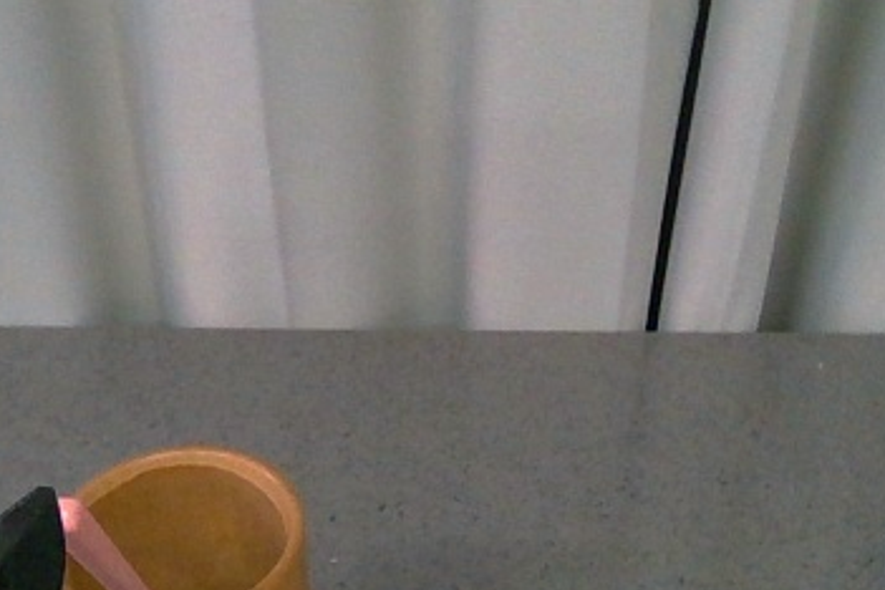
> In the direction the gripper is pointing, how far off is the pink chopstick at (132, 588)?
~10.7 centimetres
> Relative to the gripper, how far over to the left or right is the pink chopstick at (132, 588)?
left 7.1 centimetres
